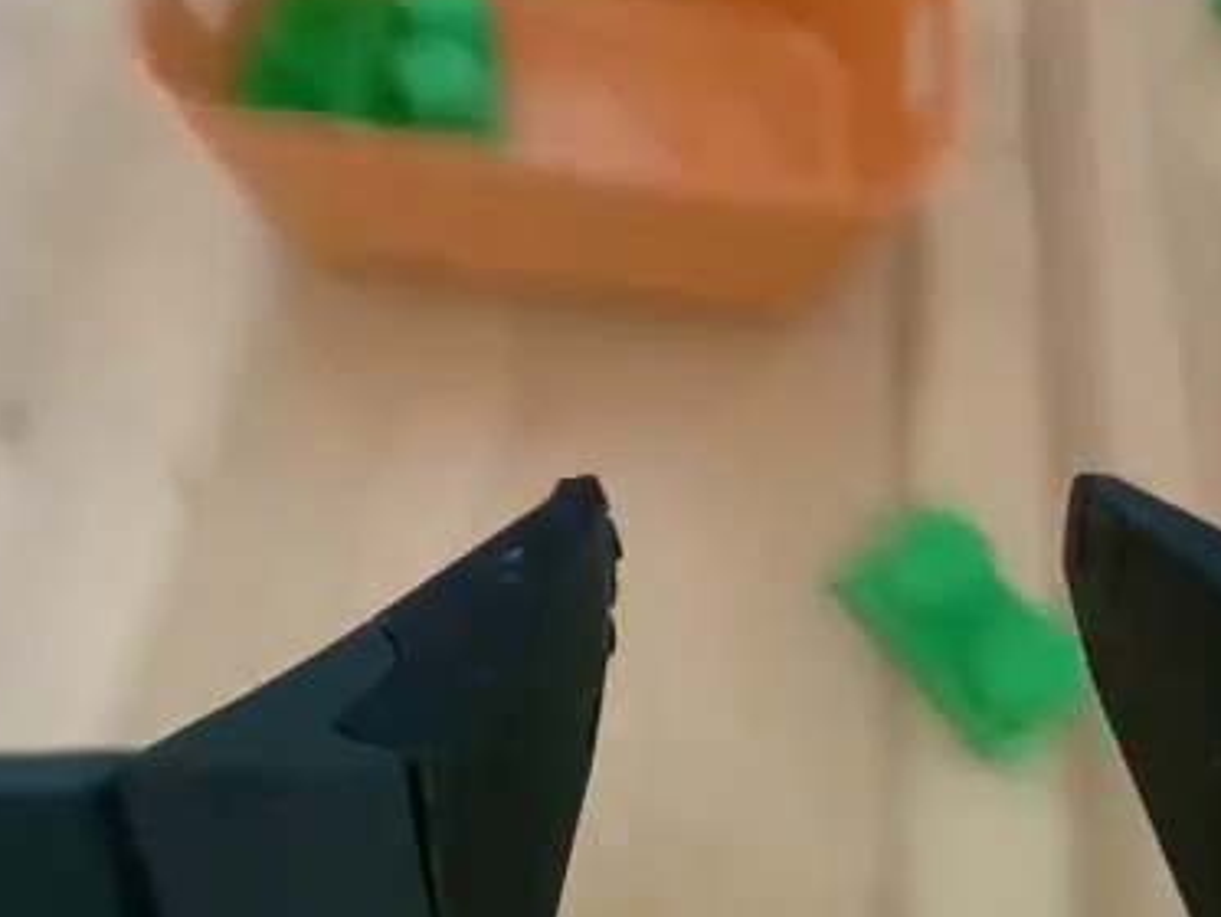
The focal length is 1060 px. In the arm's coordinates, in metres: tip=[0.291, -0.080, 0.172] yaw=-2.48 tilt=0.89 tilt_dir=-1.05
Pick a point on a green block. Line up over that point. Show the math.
Green block: at (990, 656)
Where the gripper would land: (663, 783)
Gap right in the picture ≈ 0.072 m
Gap up in the picture ≈ 0.025 m
Picture right, in the arm's axes = (cos(yaw), sin(yaw)) = (cos(-2.48), sin(-2.48)) = (-0.789, -0.614)
Picture up, in the arm's axes = (-sin(yaw), cos(yaw)) = (0.614, -0.789)
Move = gap right × picture right + gap up × picture up = 0.072 × (-0.789, -0.614) + 0.025 × (0.614, -0.789) = (-0.041, -0.064) m
Goal = tip + move = (0.291, -0.080) + (-0.041, -0.064) = (0.250, -0.144) m
Length of the move = √((-0.041)² + (-0.064)²) = 0.076 m
Lined up before the move (within 0.02 m)? 0.076 ≥ 0.02, so no
